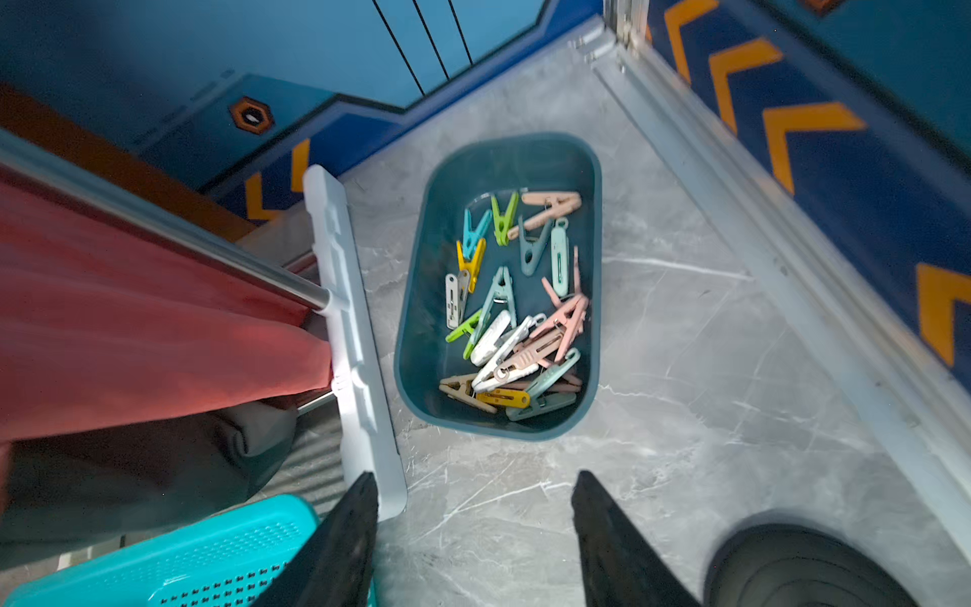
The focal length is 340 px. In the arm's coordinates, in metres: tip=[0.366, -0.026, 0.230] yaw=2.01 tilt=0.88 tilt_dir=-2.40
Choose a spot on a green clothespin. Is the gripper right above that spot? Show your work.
Green clothespin: pixel (503, 220)
Going straight down, the gripper lands at: (561, 456)
Gap right in the picture ≈ -0.041 m
Gap up in the picture ≈ 0.209 m
Picture right, in the arm's axes = (cos(yaw), sin(yaw)) = (cos(2.01), sin(2.01)) = (-0.425, 0.905)
Picture up, in the arm's axes = (-sin(yaw), cos(yaw)) = (-0.905, -0.425)
Move = gap right × picture right + gap up × picture up = -0.041 × (-0.425, 0.905) + 0.209 × (-0.905, -0.425) = (-0.172, -0.126) m
New position = tip + move = (0.366, -0.026) + (-0.172, -0.126) = (0.194, -0.152) m
Distance to move = √((-0.172)² + (-0.126)²) = 0.213 m
Lined up (within 0.02 m)? 0.213 ≥ 0.02, so no
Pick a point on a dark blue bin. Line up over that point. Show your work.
Dark blue bin: pixel (544, 161)
Going straight down, the gripper lands at: (561, 456)
Gap right in the picture ≈ 0.007 m, ignoring height (the point only appears left of the landing spot because of the viewpoint)
Gap up in the picture ≈ 0.248 m
Picture right, in the arm's axes = (cos(yaw), sin(yaw)) = (cos(2.01), sin(2.01)) = (-0.425, 0.905)
Picture up, in the arm's axes = (-sin(yaw), cos(yaw)) = (-0.905, -0.425)
Move = gap right × picture right + gap up × picture up = 0.007 × (-0.425, 0.905) + 0.248 × (-0.905, -0.425) = (-0.227, -0.099) m
New position = tip + move = (0.366, -0.026) + (-0.227, -0.099) = (0.139, -0.125) m
Distance to move = √((-0.227)² + (-0.099)²) = 0.248 m
Already lined up (within 0.02 m)? 0.248 ≥ 0.02, so no
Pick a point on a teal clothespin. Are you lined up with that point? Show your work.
Teal clothespin: pixel (470, 236)
Going straight down, the gripper lands at: (561, 456)
Gap right in the picture ≈ -0.077 m
Gap up in the picture ≈ 0.198 m
Picture right, in the arm's axes = (cos(yaw), sin(yaw)) = (cos(2.01), sin(2.01)) = (-0.425, 0.905)
Picture up, in the arm's axes = (-sin(yaw), cos(yaw)) = (-0.905, -0.425)
Move = gap right × picture right + gap up × picture up = -0.077 × (-0.425, 0.905) + 0.198 × (-0.905, -0.425) = (-0.146, -0.154) m
New position = tip + move = (0.366, -0.026) + (-0.146, -0.154) = (0.220, -0.180) m
Distance to move = √((-0.146)² + (-0.154)²) = 0.212 m
Lined up (within 0.02 m)? 0.212 ≥ 0.02, so no
